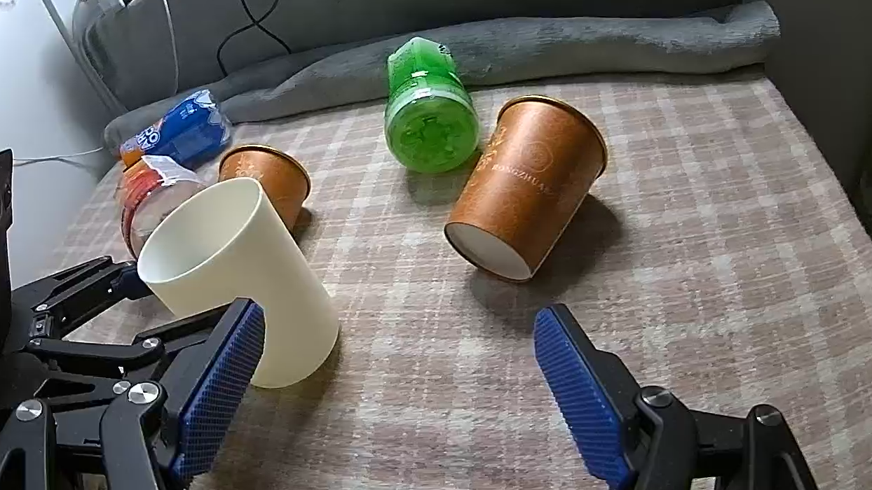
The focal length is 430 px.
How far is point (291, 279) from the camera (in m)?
0.196
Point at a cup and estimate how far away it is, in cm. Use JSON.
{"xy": [538, 167], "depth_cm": 20.7}
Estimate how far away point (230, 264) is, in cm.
16.7
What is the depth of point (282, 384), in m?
0.212
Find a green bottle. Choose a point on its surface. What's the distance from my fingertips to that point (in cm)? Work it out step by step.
Where the fingertips would meet: at (400, 313), depth ≈ 12.9 cm
Green bottle: at (429, 113), depth ≈ 28.2 cm
Forward = object depth − fingertip depth = 28.2 − 12.9 = 15.3 cm
Right of the fingertips ≈ 2.1 cm
Down from the fingertips ≈ -9.0 cm
Straight-line distance = √(forward² + right² + down²) = √(15.3² + 2.1² + (-9.0)²) = 17.9 cm
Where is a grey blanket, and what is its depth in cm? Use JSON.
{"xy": [507, 50], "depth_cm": 35.5}
